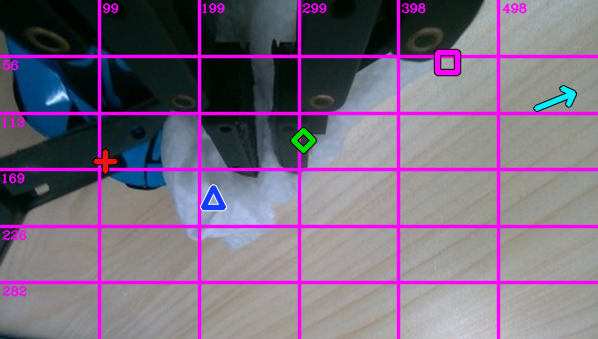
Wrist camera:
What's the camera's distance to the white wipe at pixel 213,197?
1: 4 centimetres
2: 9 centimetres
2: 9 centimetres
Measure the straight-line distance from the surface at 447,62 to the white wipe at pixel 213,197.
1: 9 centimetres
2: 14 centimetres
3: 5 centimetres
1: 9 centimetres
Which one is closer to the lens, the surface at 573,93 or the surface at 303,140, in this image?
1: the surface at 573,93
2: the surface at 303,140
2: the surface at 303,140
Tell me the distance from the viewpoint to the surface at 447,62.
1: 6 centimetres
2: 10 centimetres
2: 10 centimetres
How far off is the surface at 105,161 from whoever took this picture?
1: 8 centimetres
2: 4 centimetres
1: 8 centimetres
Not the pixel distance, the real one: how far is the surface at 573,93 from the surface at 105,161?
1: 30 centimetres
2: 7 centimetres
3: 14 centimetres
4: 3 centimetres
3: 14 centimetres
